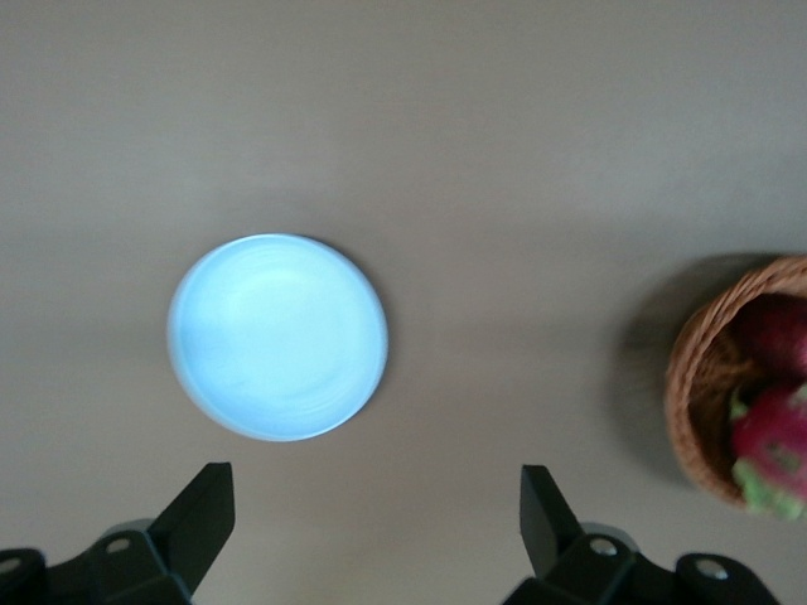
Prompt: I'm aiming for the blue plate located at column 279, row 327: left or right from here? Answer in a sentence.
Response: Relative to my fingers, the blue plate located at column 279, row 327 is on my left.

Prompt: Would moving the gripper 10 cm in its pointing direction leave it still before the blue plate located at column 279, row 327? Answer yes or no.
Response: yes

